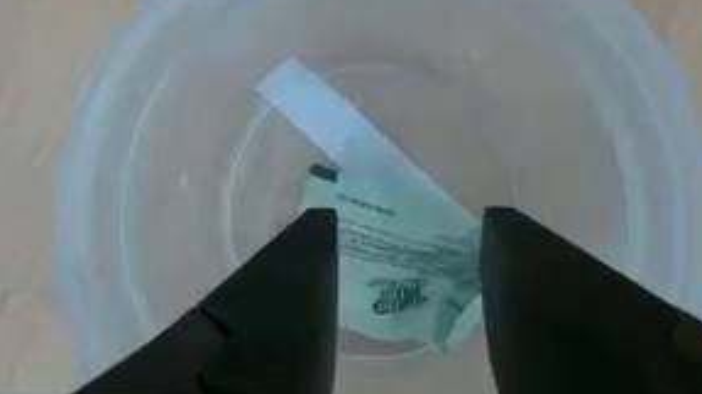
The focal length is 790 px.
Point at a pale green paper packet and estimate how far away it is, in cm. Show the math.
Position in the image: (407, 260)
Edge pixels: (357, 331), (413, 203)
Size in pixels = √((413 − 357)² + (331 − 203)²) = 140 px
Actual size ≈ 3.0 cm
Depth = focal length × actual size ÷ size in pixels = 790 × 3.0 ÷ 140 = 16.9 cm
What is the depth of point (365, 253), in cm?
17.2
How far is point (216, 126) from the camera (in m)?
0.184
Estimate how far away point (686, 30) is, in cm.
18.6
